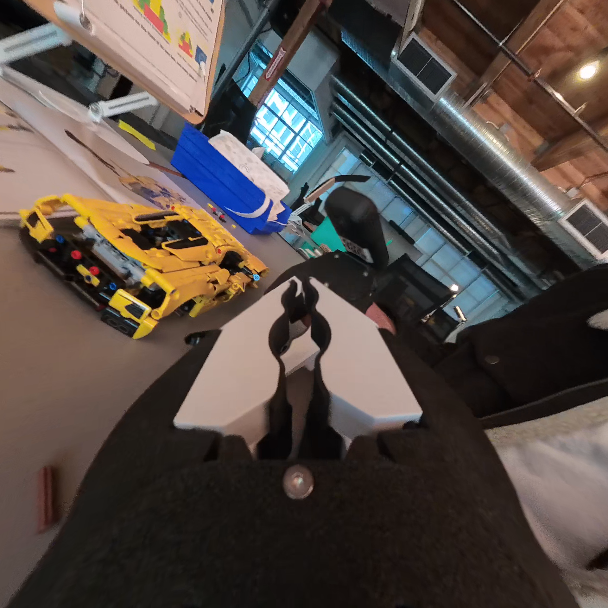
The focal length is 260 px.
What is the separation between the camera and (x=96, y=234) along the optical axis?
18.8 centimetres

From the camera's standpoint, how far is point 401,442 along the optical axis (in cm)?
6.0

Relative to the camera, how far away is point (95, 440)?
131 mm

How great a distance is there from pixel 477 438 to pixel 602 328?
0.30 m

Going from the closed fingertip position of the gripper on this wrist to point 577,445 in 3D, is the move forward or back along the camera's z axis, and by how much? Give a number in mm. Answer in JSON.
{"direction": "forward", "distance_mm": 60}

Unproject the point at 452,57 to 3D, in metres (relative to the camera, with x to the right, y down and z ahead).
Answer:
(1.940, -3.229, 3.336)

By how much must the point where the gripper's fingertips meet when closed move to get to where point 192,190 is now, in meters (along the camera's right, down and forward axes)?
(-0.257, -0.246, 0.432)

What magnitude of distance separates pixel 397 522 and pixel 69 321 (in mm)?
211

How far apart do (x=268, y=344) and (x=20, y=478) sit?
0.395 feet

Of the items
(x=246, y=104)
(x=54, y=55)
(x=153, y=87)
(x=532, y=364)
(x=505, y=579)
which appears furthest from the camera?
(x=54, y=55)

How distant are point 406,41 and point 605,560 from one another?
416.6 cm

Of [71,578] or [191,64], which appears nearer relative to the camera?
[71,578]

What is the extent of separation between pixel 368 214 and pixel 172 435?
19.0 cm

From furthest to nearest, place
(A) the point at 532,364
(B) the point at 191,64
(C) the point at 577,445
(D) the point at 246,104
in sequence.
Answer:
(D) the point at 246,104
(B) the point at 191,64
(A) the point at 532,364
(C) the point at 577,445

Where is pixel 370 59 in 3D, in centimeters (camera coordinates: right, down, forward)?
(82.0, -303.5, 316.9)

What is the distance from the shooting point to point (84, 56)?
2860mm

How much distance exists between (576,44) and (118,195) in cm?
404.1

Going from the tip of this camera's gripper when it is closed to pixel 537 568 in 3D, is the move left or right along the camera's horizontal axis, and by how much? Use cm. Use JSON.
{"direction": "right", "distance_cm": 3.9}

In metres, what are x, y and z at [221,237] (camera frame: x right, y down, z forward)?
(-0.090, -0.073, 0.279)

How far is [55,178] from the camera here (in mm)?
243

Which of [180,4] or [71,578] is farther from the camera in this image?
[180,4]

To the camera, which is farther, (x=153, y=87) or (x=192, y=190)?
(x=192, y=190)

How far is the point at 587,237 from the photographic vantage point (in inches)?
114.85

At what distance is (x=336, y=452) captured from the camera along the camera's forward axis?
0.22 m

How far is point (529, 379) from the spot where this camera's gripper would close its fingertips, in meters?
0.28

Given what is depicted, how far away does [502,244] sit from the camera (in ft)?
15.93

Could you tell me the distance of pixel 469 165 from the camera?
457.1cm
